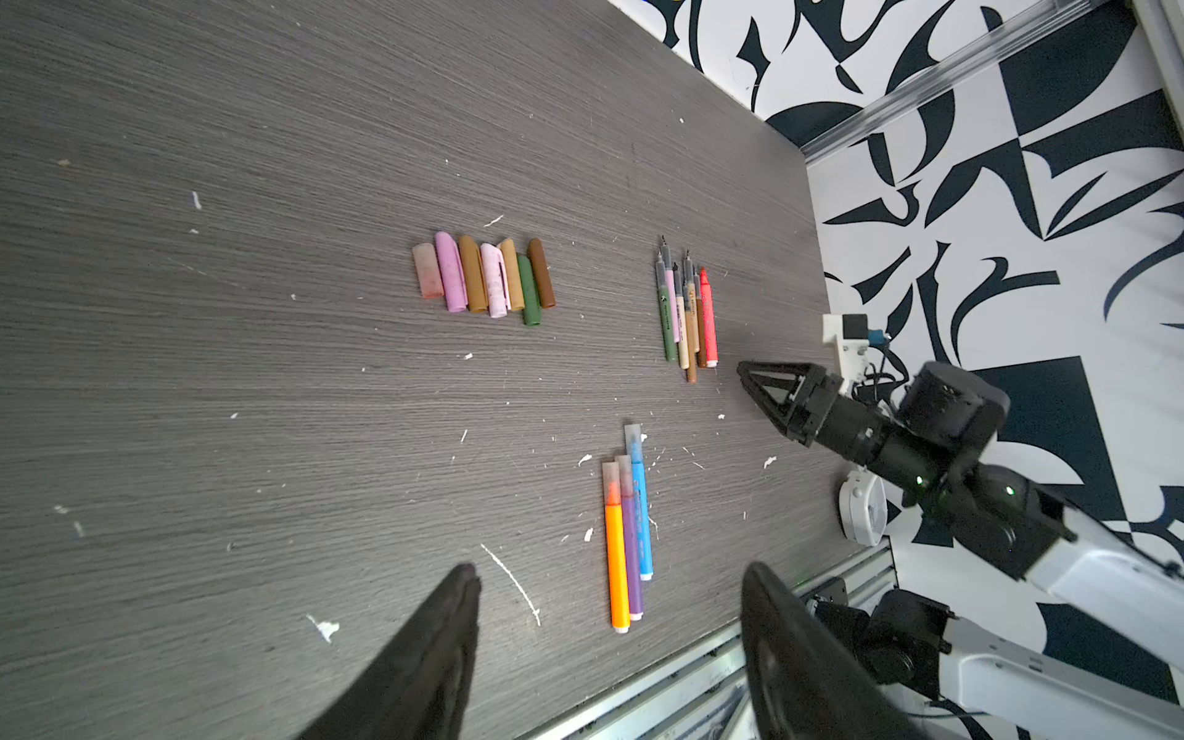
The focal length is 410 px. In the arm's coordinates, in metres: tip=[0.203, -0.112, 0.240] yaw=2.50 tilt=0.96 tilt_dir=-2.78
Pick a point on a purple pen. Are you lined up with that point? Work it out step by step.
Purple pen: pixel (622, 458)
Spot straight below the gripper: (384, 524)
Gap right in the picture ≈ 0.197 m
Gap up in the picture ≈ 0.045 m
Picture right, in the arm's axes = (cos(yaw), sin(yaw)) = (cos(2.50), sin(2.50)) = (-0.801, 0.598)
Picture up, in the arm's axes = (-sin(yaw), cos(yaw)) = (-0.598, -0.801)
Move = gap right × picture right + gap up × picture up = 0.197 × (-0.801, 0.598) + 0.045 × (-0.598, -0.801) = (-0.185, 0.082) m
Target = tip + move = (0.203, -0.112) + (-0.185, 0.082) = (0.018, -0.030) m
Length of the move = √((-0.185)² + 0.082²) = 0.202 m
Lined up (within 0.02 m)? 0.202 ≥ 0.02, so no
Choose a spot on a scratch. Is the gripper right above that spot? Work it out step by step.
Scratch: pixel (499, 566)
Spot straight below the gripper: (384, 524)
Gap right in the picture ≈ 0.083 m
Gap up in the picture ≈ -0.033 m
Picture right, in the arm's axes = (cos(yaw), sin(yaw)) = (cos(2.50), sin(2.50)) = (-0.801, 0.598)
Picture up, in the arm's axes = (-sin(yaw), cos(yaw)) = (-0.598, -0.801)
Move = gap right × picture right + gap up × picture up = 0.083 × (-0.801, 0.598) + (-0.033) × (-0.598, -0.801) = (-0.047, 0.076) m
Target = tip + move = (0.203, -0.112) + (-0.047, 0.076) = (0.156, -0.036) m
Length of the move = √((-0.047)² + 0.076²) = 0.089 m
Lined up (within 0.02 m)? 0.089 ≥ 0.02, so no
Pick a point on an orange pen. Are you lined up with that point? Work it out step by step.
Orange pen: pixel (614, 525)
Spot straight below the gripper: (384, 524)
Gap right in the picture ≈ 0.187 m
Gap up in the picture ≈ -0.010 m
Picture right, in the arm's axes = (cos(yaw), sin(yaw)) = (cos(2.50), sin(2.50)) = (-0.801, 0.598)
Picture up, in the arm's axes = (-sin(yaw), cos(yaw)) = (-0.598, -0.801)
Move = gap right × picture right + gap up × picture up = 0.187 × (-0.801, 0.598) + (-0.010) × (-0.598, -0.801) = (-0.144, 0.120) m
Target = tip + move = (0.203, -0.112) + (-0.144, 0.120) = (0.059, 0.008) m
Length of the move = √((-0.144)² + 0.120²) = 0.187 m
Lined up (within 0.02 m)? 0.187 ≥ 0.02, so no
